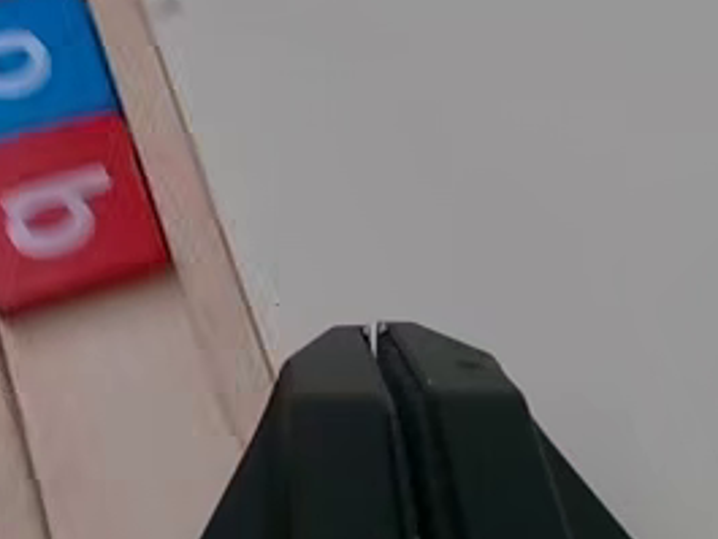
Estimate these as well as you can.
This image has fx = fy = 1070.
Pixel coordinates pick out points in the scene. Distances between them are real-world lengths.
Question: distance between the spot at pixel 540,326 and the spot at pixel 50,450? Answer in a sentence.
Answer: They're about 8.2 centimetres apart.

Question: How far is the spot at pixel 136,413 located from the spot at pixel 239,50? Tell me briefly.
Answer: Just about 7.0 centimetres.

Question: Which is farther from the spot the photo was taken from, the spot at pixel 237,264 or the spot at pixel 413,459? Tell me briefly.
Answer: the spot at pixel 237,264

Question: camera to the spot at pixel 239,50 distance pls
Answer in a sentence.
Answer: It's about 19.5 centimetres away.

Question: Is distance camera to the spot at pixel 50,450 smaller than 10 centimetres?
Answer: no

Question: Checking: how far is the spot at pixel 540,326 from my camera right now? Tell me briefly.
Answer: Depth: 18.0 centimetres.

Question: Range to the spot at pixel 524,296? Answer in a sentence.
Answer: I'd estimate 18.1 centimetres.

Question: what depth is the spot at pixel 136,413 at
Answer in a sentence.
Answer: That's 16.8 centimetres.

